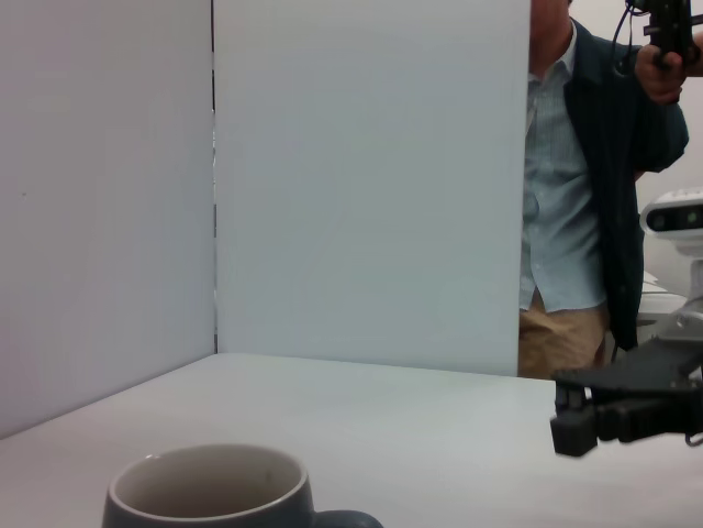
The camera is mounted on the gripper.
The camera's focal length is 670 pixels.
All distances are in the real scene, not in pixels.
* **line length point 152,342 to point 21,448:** 215 mm
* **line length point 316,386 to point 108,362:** 219 mm
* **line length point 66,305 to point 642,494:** 509 mm
